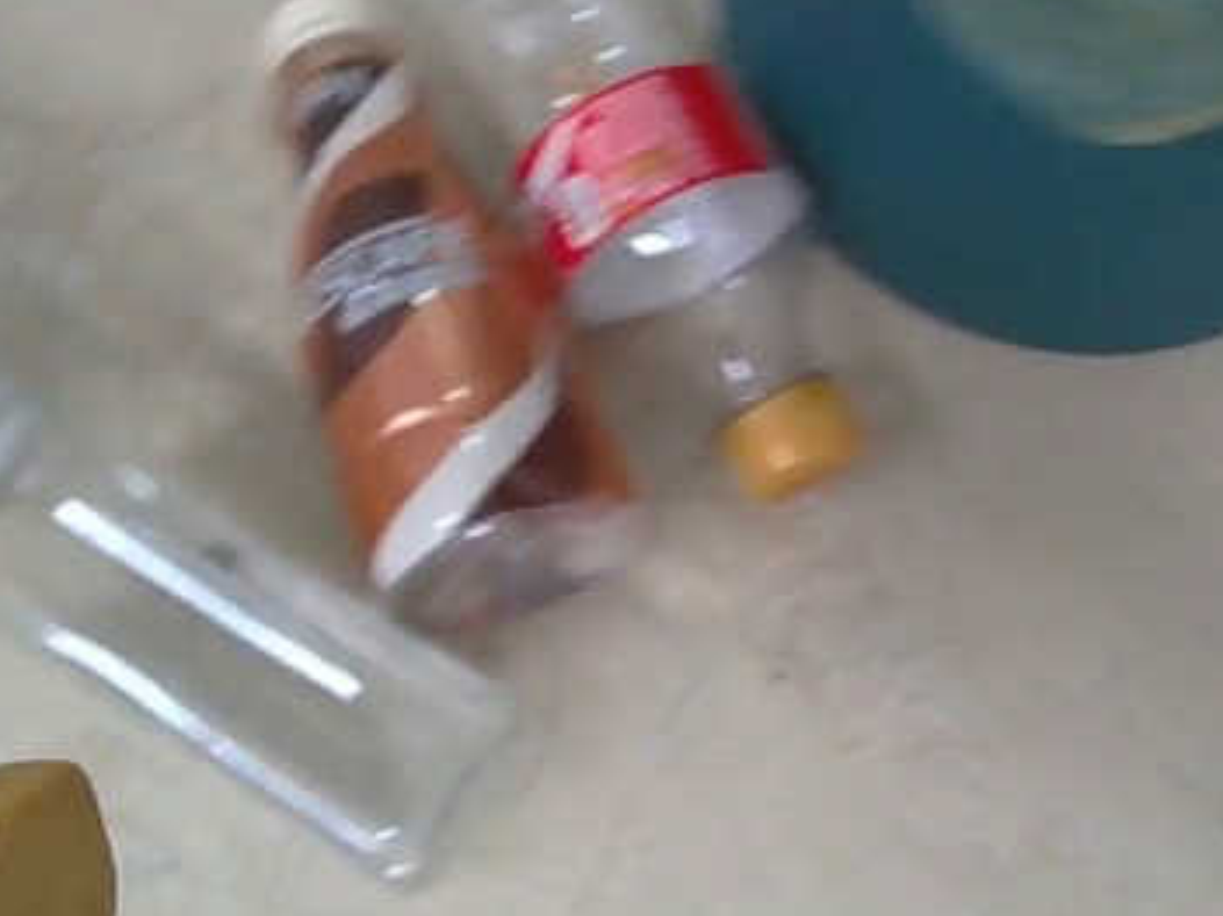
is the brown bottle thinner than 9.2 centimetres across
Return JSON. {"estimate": true}
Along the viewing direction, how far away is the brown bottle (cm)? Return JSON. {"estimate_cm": 26.9}
